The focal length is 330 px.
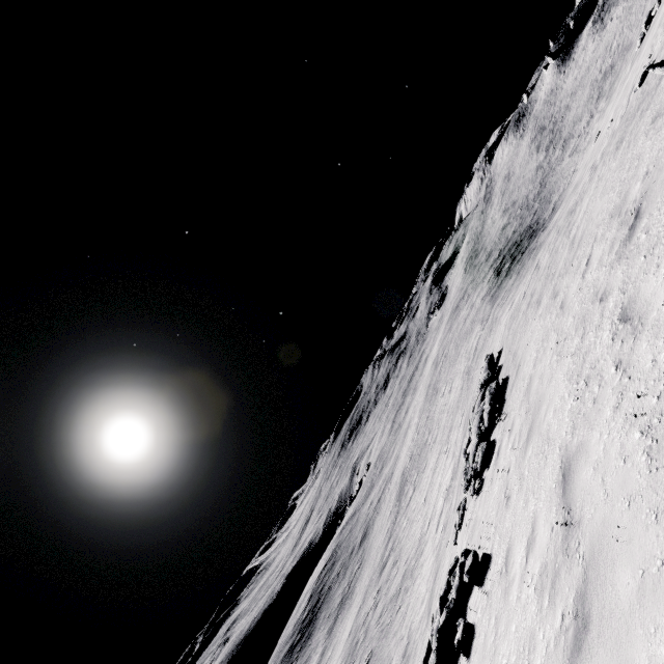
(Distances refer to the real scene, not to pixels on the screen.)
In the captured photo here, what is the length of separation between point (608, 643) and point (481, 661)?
381 centimetres

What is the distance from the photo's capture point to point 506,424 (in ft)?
30.4

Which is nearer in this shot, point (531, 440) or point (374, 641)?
point (531, 440)

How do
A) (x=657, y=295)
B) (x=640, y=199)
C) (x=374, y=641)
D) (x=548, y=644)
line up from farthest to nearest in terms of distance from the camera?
(x=374, y=641)
(x=640, y=199)
(x=657, y=295)
(x=548, y=644)

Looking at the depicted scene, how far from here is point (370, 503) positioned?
2378 inches

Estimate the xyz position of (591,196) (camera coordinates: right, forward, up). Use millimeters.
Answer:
(8354, 10672, 4352)

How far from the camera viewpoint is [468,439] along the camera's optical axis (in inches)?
527

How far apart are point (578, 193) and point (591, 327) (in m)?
14.5

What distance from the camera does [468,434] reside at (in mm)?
13570

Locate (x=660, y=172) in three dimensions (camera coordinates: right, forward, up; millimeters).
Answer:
(5231, 5289, 2537)

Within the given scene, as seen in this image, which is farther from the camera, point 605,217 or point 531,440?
point 605,217

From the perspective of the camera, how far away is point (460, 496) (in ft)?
57.0

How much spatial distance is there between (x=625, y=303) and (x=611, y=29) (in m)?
78.0

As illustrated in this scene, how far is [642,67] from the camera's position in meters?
13.9

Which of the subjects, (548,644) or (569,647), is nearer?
(569,647)

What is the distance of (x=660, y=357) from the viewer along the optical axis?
10.4 ft

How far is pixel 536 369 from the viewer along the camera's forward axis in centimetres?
783

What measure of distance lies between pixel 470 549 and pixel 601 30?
88717 mm

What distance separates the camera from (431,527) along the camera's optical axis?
22656 millimetres

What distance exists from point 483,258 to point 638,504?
258 feet

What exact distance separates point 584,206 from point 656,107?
4.16 meters

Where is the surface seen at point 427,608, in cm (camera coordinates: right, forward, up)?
(488, 1689, -1407)

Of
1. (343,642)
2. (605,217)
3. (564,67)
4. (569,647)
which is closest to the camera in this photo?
(569,647)
